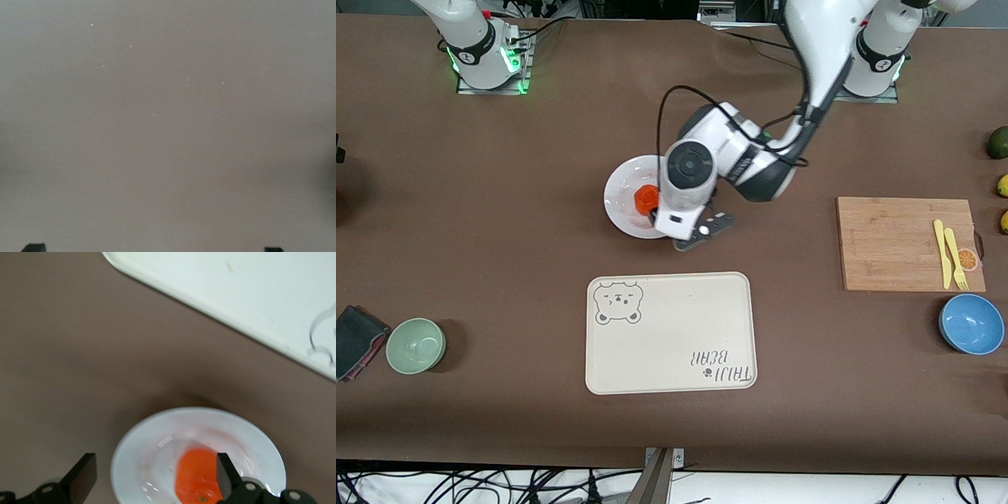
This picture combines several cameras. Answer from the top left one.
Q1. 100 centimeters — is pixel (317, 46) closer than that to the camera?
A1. Yes

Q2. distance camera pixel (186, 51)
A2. About 56.0 centimeters

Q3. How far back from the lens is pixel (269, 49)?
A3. About 55.2 centimeters

